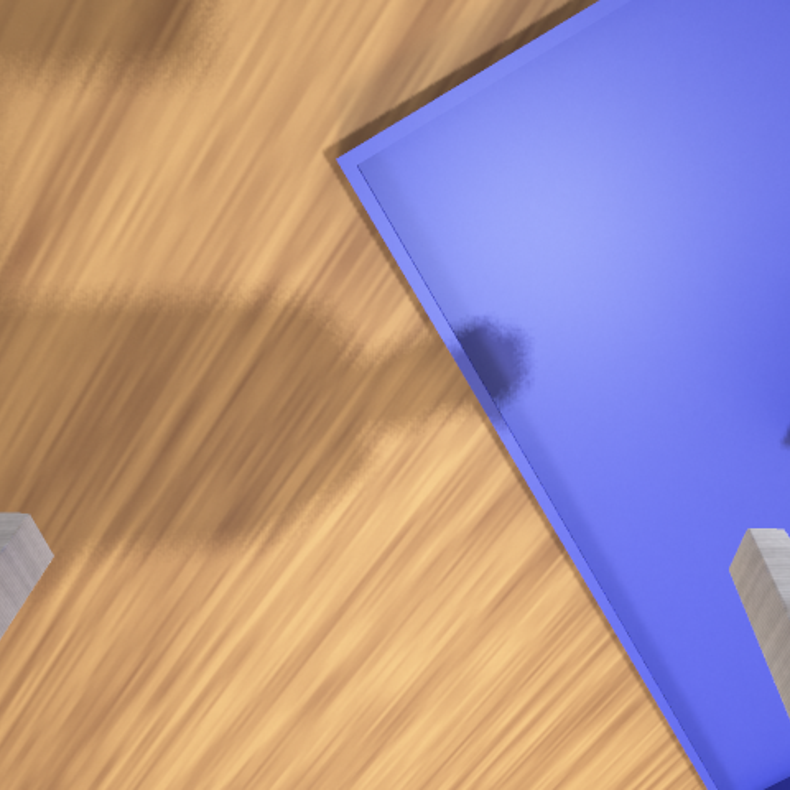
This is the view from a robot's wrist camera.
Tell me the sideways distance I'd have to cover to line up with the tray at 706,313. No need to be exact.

Right by 8 cm.

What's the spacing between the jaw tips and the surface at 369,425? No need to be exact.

About 9 cm.

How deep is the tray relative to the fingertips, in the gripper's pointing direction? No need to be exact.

About 10 cm.

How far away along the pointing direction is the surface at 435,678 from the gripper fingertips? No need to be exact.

About 6 cm.

